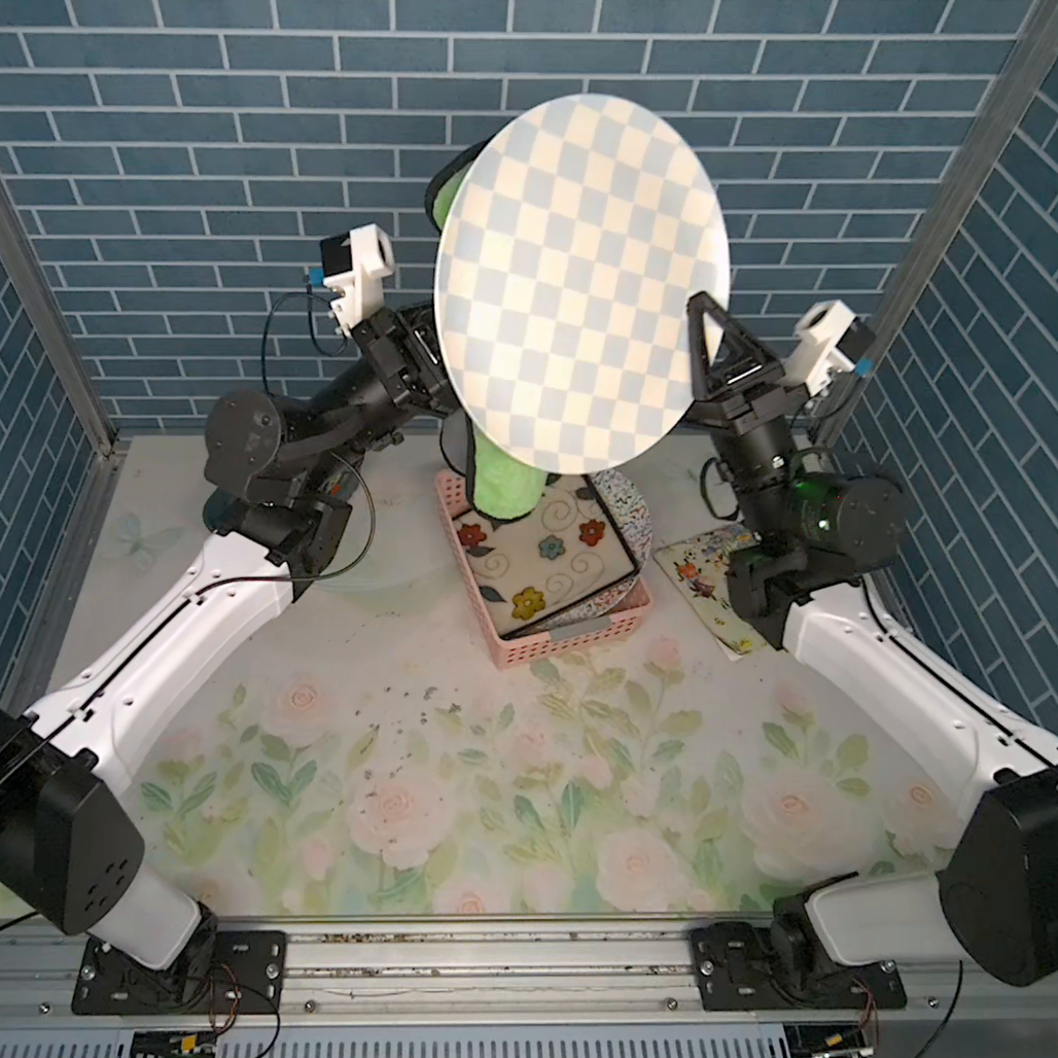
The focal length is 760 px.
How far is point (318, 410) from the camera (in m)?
0.539
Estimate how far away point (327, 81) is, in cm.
84.7
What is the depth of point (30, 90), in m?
0.859
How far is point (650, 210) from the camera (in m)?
0.538
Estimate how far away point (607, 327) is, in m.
0.546
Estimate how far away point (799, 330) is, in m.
0.606
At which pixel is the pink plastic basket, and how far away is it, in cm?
(607, 614), 94.1 cm
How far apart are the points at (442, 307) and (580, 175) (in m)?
0.139
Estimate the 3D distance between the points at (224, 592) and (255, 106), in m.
0.637
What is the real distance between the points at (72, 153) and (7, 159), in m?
0.079
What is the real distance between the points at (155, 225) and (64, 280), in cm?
17.2
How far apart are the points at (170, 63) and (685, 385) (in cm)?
67.4
